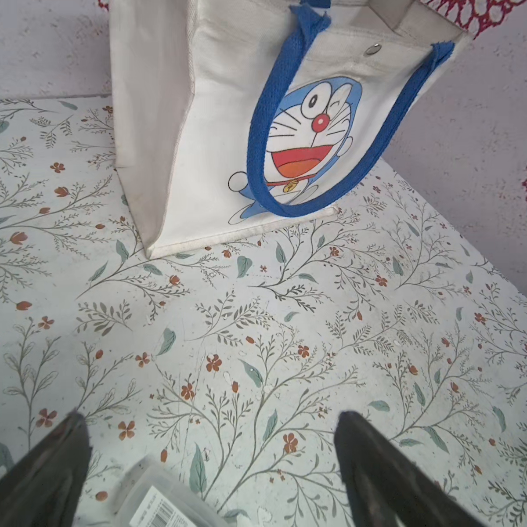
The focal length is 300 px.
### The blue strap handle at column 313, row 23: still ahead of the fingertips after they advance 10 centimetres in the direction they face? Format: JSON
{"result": true}

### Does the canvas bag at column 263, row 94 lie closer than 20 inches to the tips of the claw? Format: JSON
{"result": true}

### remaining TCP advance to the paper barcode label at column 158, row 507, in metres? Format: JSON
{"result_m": 0.050}

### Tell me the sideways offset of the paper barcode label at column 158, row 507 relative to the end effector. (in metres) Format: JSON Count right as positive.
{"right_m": -0.044}

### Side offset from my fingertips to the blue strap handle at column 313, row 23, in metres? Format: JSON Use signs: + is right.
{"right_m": 0.054}

